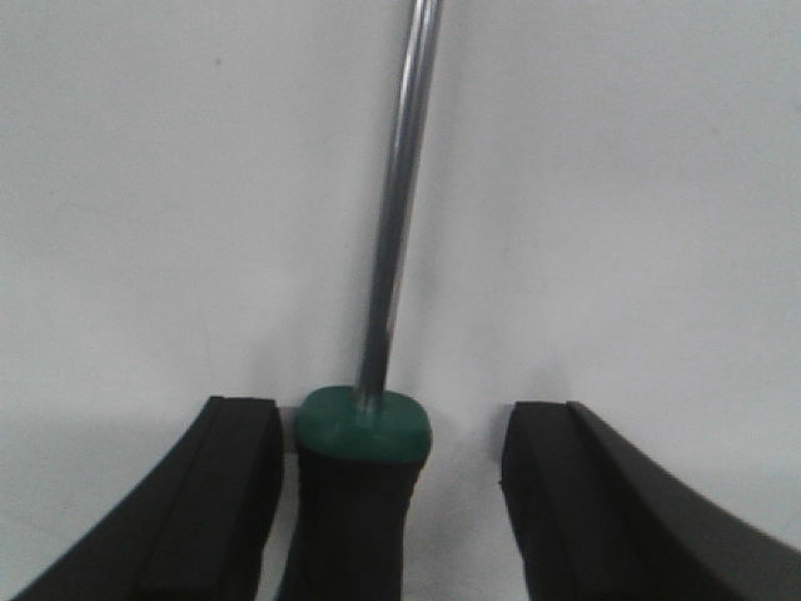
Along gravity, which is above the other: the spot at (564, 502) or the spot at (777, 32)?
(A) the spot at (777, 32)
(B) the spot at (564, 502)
B
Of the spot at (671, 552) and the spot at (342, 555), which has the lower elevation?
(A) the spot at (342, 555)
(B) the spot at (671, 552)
A
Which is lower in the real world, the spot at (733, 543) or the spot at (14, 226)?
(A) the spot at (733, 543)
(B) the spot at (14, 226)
B
